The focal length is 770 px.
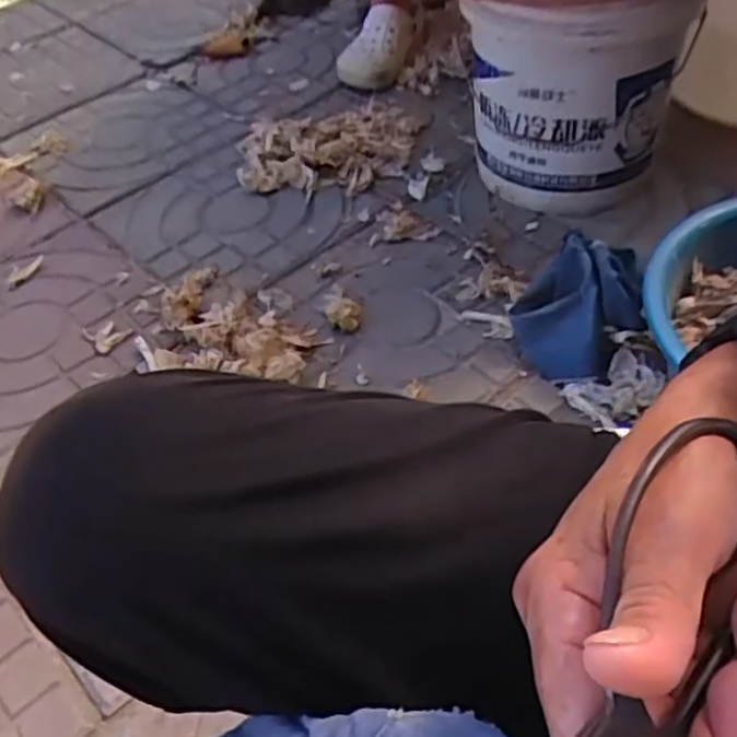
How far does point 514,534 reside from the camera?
0.934ft

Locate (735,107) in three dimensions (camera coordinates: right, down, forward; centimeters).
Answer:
(44.5, -31.7, 93.3)

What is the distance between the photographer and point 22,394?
80.2 centimetres

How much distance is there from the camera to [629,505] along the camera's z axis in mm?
210

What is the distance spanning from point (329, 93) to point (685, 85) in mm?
461

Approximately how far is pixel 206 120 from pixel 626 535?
0.980 meters

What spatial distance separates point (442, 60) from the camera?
1.076m

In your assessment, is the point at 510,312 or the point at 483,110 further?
the point at 483,110

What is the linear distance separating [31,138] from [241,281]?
0.461m

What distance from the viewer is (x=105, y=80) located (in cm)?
124.0

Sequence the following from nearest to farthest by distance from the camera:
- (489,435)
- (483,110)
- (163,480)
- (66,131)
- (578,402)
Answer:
(163,480)
(489,435)
(578,402)
(483,110)
(66,131)

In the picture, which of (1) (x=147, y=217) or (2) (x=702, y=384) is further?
(1) (x=147, y=217)

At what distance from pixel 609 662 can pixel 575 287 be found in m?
0.617

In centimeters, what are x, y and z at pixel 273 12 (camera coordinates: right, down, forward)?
(-14.3, -53.8, 116.2)

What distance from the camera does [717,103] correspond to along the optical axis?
91.1cm

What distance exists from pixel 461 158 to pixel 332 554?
0.786m

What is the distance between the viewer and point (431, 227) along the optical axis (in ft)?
2.995

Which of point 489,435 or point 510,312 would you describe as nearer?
point 489,435

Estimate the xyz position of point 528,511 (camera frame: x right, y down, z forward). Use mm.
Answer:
(60, 53, 288)

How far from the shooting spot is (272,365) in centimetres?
76.4

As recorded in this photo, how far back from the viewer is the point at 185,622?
26.5 centimetres

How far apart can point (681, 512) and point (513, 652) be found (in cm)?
10.8

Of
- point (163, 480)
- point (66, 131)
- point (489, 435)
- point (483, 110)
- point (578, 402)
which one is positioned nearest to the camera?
point (163, 480)
